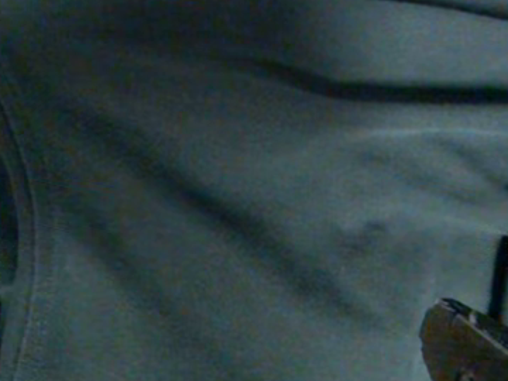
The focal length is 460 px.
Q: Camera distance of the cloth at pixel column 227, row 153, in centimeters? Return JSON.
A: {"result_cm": 19.4}
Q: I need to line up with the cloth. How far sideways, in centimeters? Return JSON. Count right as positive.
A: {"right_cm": 0.9}
